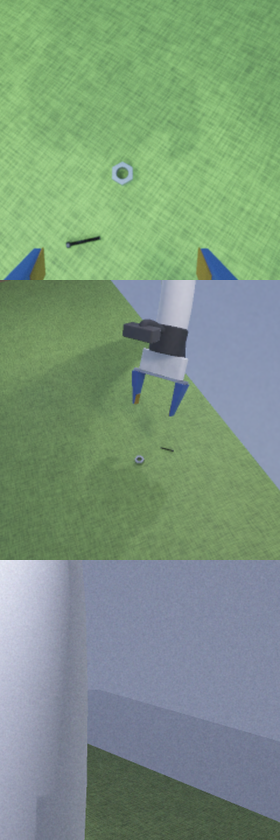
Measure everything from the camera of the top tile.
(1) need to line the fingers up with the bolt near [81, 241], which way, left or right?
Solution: left
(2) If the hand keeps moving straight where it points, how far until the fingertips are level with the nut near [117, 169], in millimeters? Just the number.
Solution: 120
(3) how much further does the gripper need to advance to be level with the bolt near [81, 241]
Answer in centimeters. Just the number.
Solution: 9.0
